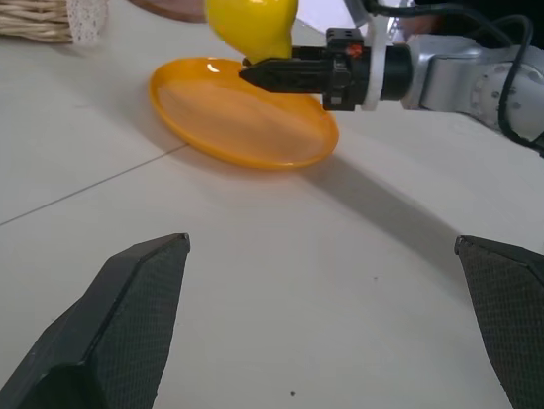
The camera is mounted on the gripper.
For the log: distance between pixel (x=109, y=130) and pixel (x=261, y=105) (inches)?
Answer: 6.4
Distance from camera to pixel (x=78, y=193): does it exceed 30 in? Reply YES or NO.
Answer: NO
Range to pixel (x=272, y=102) (inches)?
Answer: 17.3
Guess how far pixel (x=415, y=290) is from the lens. (Unit: inches)
Answer: 11.8
is pixel (x=262, y=33) behind pixel (x=261, y=105) depth-wise
Reply YES or NO.
Answer: NO
what's the real distance pixel (x=415, y=290) to pixel (x=272, y=102)
(Unit: inches)
Answer: 10.0
